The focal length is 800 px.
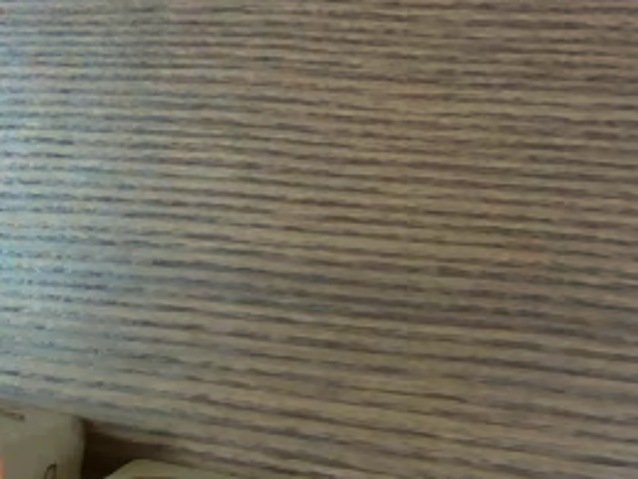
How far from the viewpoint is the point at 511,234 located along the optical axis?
121 millimetres

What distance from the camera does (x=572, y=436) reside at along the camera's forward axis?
4.65 inches

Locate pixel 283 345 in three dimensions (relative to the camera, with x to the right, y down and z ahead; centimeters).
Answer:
(-0.6, 1.6, 12.2)

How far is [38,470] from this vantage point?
105mm

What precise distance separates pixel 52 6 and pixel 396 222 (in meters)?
0.07

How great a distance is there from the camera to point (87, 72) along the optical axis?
0.13 meters

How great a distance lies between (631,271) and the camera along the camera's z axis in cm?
11.9

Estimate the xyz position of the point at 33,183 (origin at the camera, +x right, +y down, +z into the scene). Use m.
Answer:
(-0.048, -0.010, 0.128)

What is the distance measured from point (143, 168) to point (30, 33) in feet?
0.10

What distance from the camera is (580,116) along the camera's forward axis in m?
0.12

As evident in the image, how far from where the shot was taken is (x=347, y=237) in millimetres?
123

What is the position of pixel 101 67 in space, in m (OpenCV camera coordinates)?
(-0.036, -0.028, 0.128)

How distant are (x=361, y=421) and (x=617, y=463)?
35 mm

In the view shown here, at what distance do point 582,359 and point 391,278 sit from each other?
0.03m

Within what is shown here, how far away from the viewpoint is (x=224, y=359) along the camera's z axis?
12.3cm

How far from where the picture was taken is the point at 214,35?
12.7 centimetres

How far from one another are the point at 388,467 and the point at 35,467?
0.169ft
